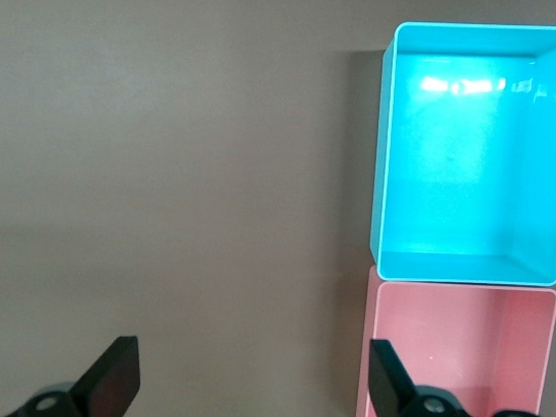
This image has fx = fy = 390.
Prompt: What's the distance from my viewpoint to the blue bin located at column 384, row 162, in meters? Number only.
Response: 0.509

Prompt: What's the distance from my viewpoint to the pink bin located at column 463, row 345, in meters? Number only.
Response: 0.631

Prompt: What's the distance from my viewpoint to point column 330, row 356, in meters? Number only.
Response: 0.644

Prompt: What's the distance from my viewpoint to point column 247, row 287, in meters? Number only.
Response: 0.627

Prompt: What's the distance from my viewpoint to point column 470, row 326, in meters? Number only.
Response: 0.625

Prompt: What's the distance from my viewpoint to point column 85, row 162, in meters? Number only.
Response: 0.601

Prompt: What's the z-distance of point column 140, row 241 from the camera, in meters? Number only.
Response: 0.620

